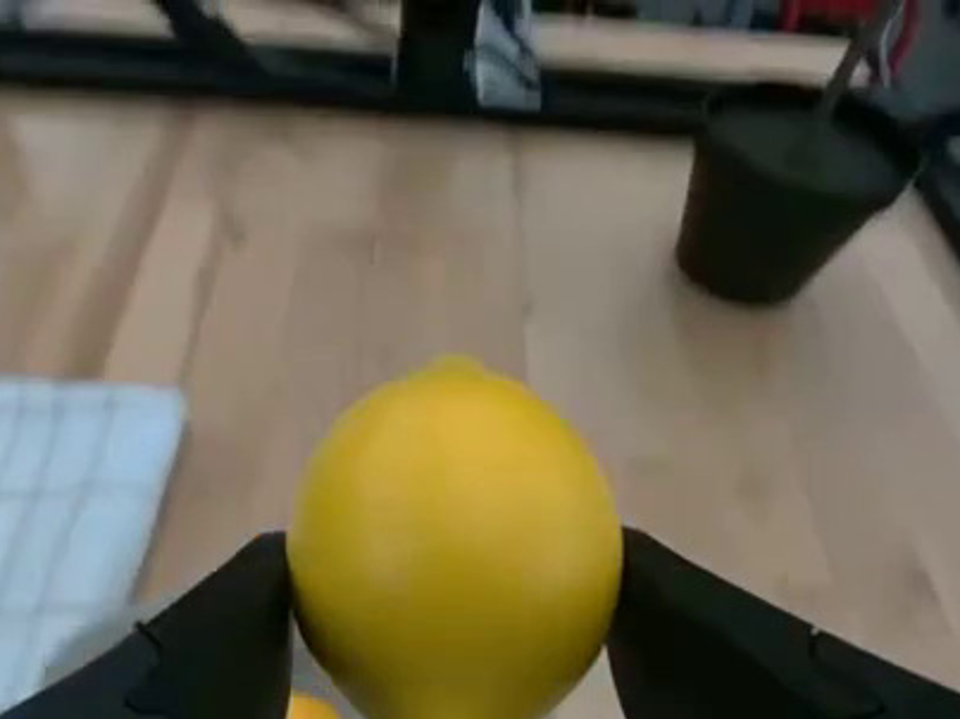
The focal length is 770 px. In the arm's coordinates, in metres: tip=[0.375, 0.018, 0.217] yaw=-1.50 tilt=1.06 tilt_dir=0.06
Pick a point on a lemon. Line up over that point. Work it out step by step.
Lemon: pixel (456, 567)
Where the gripper would land: (448, 564)
Error right in the image ≈ -0.003 m
Error up in the image ≈ -0.015 m
Image right, in the arm's axes = (cos(yaw), sin(yaw)) = (cos(-1.50), sin(-1.50)) = (0.071, -0.997)
Image up, in the arm's axes = (-sin(yaw), cos(yaw)) = (0.997, 0.071)
Move = error right · image right + error up · image up = -0.003 · (0.071, -0.997) + (-0.015) · (0.997, 0.071) = (-0.015, 0.002) m
Target = tip + move = (0.375, 0.018) + (-0.015, 0.002) = (0.360, 0.020) m
Length of the move = √((-0.015)² + 0.002²) = 0.015 m
Lined up before moving (within 0.02 m)? 0.015 < 0.02, so yes
